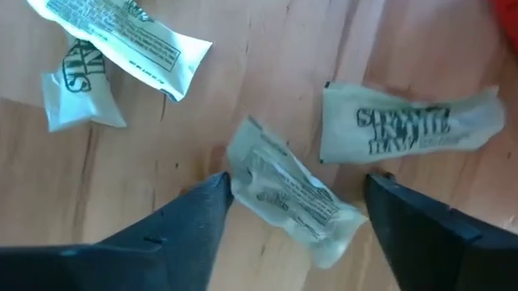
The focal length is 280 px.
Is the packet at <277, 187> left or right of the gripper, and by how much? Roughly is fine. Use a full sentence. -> The lateral offset of the packet at <277, 187> from the gripper fingertips is 1 cm left.
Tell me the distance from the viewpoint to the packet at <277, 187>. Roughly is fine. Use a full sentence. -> Along the camera's viewing axis, the packet at <277, 187> is 10 cm out.
